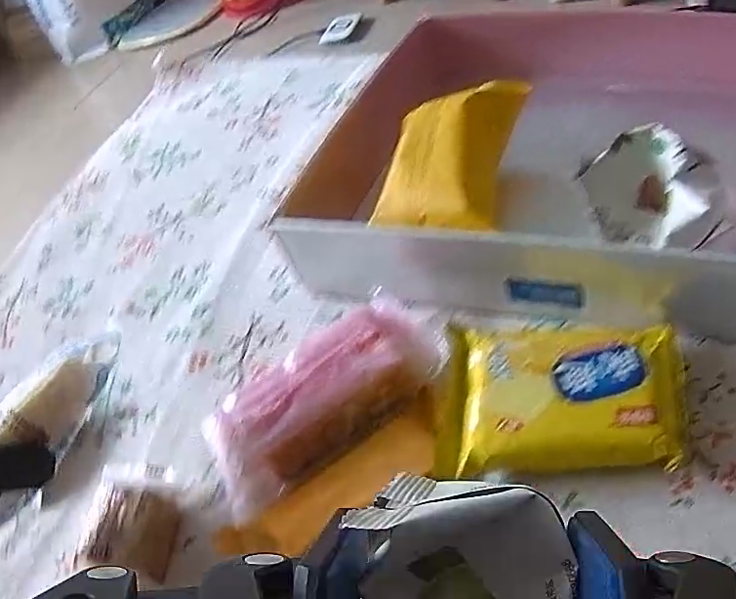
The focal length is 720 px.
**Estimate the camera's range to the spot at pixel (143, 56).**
1.546 meters

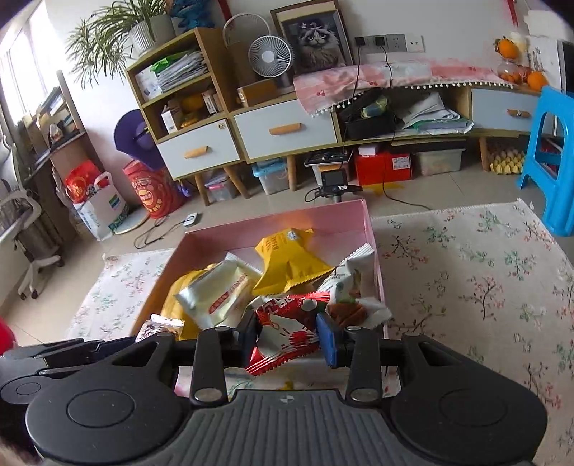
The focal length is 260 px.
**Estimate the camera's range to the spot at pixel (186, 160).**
1.055 meters

